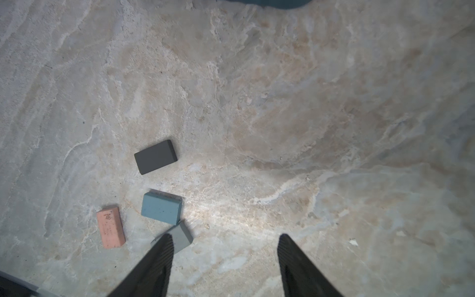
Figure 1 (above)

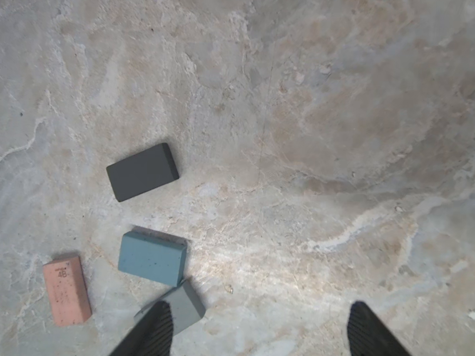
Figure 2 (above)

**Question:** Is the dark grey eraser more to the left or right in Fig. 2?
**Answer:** left

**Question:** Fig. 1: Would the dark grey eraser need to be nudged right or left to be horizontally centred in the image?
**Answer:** right

